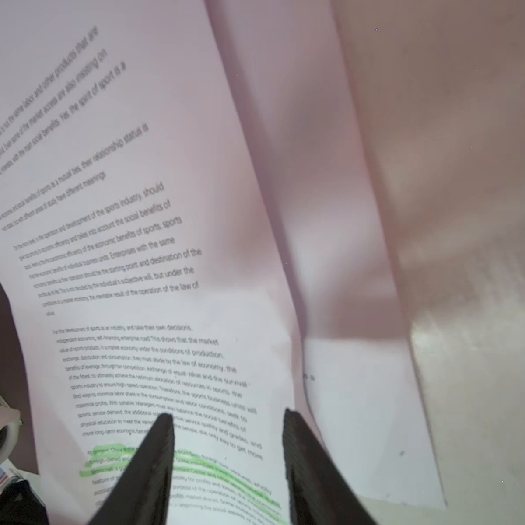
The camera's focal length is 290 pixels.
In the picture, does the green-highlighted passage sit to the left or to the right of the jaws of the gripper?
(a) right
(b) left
b

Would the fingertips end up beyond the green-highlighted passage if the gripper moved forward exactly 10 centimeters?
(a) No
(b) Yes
b

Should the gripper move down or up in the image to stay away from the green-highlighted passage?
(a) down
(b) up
b

